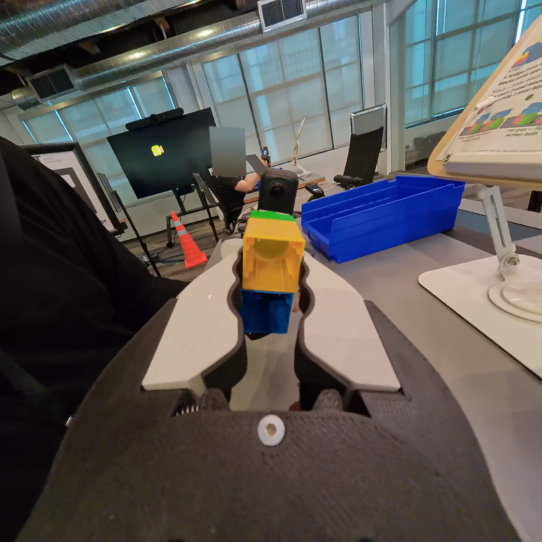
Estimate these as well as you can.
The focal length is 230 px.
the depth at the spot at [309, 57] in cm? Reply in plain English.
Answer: 430 cm.
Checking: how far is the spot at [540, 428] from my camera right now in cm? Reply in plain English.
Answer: Somewhere near 18 cm.
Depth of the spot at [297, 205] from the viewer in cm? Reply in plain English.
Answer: The depth is 151 cm.
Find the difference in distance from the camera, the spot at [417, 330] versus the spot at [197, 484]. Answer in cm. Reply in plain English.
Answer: Just about 24 cm.
